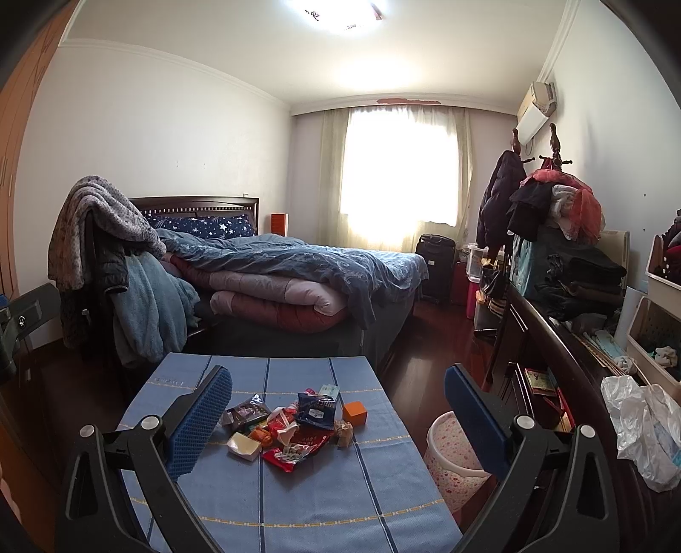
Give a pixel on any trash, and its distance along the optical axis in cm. (x=285, y=426), 39.6 cm
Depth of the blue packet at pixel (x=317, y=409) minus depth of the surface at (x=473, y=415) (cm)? 34.2
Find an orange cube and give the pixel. (x=356, y=414)
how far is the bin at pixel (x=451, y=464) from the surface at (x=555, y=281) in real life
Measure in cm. 70.9
